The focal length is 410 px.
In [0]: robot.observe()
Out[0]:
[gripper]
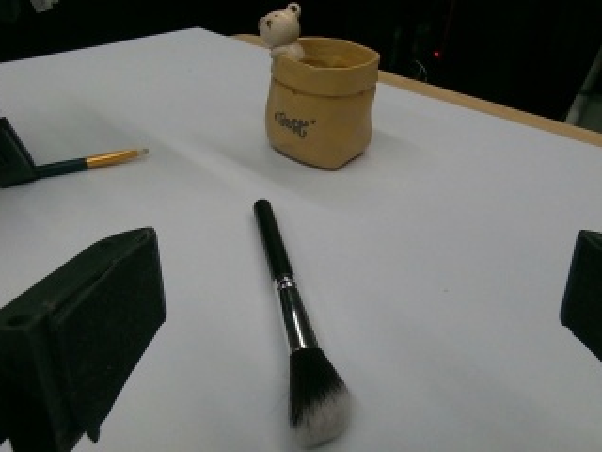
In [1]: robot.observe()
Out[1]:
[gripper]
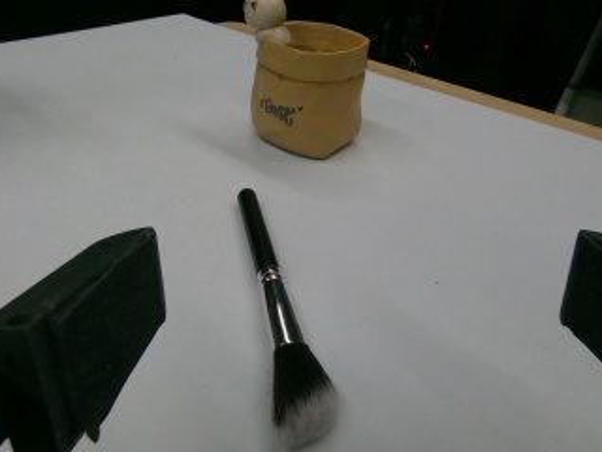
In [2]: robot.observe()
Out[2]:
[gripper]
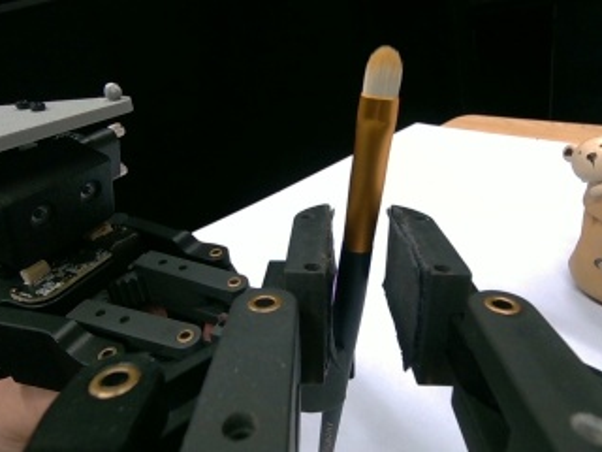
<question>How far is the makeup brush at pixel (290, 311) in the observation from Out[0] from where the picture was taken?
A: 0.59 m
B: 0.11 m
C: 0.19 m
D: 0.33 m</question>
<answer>C</answer>
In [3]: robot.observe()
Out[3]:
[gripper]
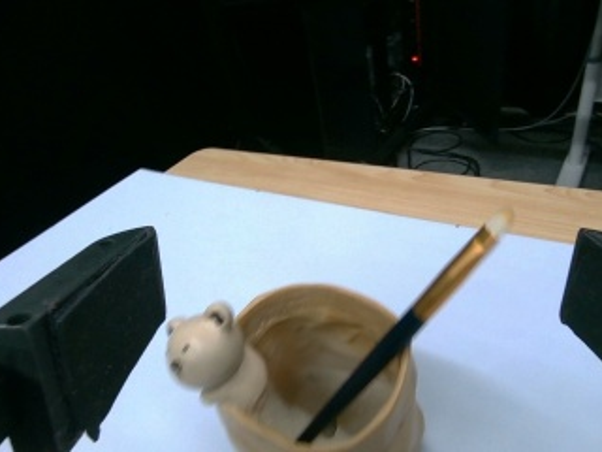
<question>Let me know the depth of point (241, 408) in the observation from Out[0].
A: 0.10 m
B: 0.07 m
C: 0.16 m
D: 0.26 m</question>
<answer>C</answer>
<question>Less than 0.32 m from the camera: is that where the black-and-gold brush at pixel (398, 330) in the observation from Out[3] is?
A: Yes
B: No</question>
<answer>A</answer>
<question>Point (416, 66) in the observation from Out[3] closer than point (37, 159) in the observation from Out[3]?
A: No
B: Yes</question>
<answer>A</answer>
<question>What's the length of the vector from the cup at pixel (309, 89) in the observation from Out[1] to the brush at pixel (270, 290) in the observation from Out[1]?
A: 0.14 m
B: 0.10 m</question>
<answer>A</answer>
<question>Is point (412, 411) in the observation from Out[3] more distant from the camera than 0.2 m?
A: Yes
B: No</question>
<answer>B</answer>
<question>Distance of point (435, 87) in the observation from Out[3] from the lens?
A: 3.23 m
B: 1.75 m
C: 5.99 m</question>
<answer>B</answer>
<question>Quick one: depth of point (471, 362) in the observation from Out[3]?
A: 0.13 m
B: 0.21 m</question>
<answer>B</answer>
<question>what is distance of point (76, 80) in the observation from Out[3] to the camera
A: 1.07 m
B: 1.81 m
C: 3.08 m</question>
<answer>A</answer>
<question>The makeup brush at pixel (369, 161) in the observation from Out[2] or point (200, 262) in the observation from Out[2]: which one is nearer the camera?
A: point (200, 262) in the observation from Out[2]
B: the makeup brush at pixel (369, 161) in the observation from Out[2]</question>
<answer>B</answer>
